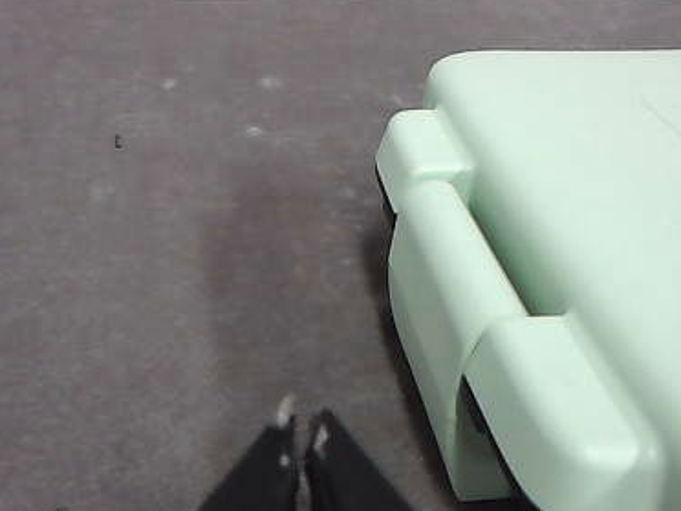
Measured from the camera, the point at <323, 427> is 11 centimetres away.
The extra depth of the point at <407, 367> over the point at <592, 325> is 11 centimetres.
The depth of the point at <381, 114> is 50 centimetres.
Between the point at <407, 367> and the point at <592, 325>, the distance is 11 centimetres.
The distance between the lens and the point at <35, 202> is 39 centimetres.
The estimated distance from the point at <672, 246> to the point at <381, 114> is 29 centimetres.
